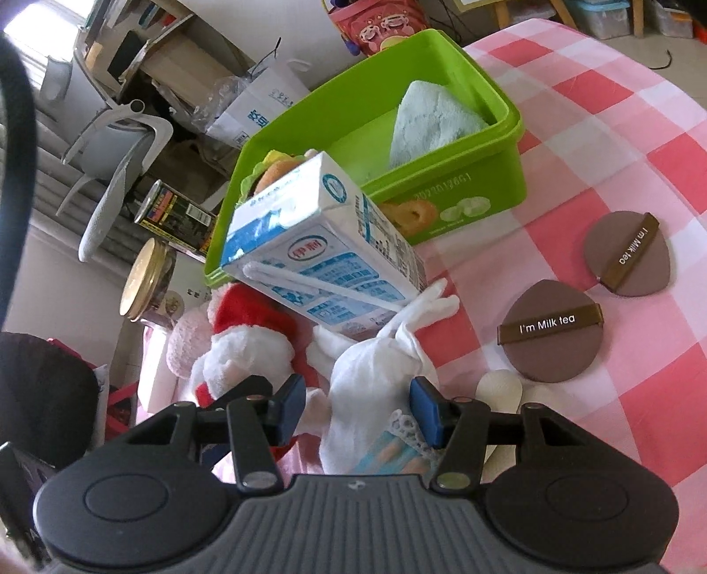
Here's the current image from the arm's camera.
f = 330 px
- camera to the surface at [501, 168] distance pls
(Unit: centimeters) Round it. Answer in a sentence.
- The depth is 15 centimeters.
- Depth reading at the surface at [134, 106]? (Unit: centimeters) Round it. Tell me briefly.
- Roughly 75 centimeters from the viewpoint.
- Is the gap between the camera and the surface at [410, 105] smaller than 9 centimeters?
- no
- What's the distance to the surface at [490, 337] from the camera position? (Unit: centimeters) Round it. Answer in a sentence.
- It's 16 centimeters away.
- What's the depth of the surface at [432, 548] in this frame? (Unit: centimeters) Round it. Tell me briefly.
- Around 4 centimeters.
- Measure the straight-line distance from the surface at [432, 548] to the surface at [410, 105]. (Unit: centimeters) Round it. Answer in a sentence.
- I get 24 centimeters.
